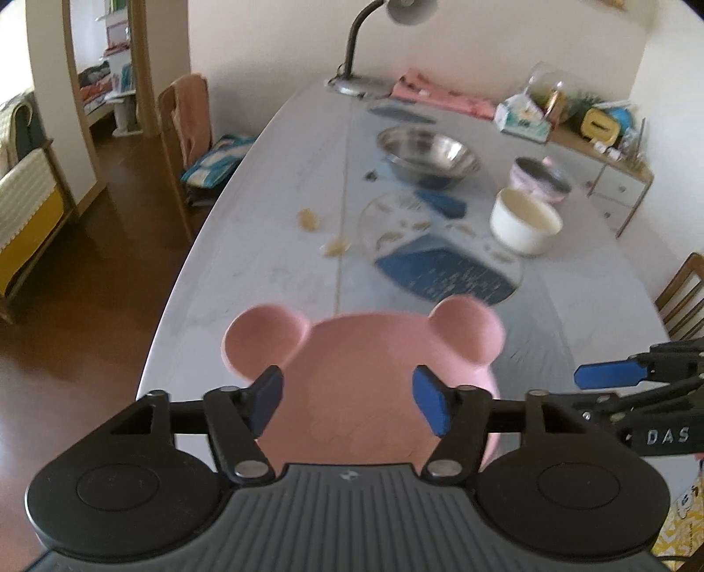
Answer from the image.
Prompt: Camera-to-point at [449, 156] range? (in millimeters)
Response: About 568 millimetres.

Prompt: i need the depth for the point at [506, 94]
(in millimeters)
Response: About 1032 millimetres.

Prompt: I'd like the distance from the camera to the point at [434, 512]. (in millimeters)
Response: About 47 millimetres.

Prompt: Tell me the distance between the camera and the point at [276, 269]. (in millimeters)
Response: About 388 millimetres.

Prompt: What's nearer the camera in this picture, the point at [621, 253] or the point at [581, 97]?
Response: The point at [621, 253].

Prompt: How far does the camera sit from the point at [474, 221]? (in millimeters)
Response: About 495 millimetres.

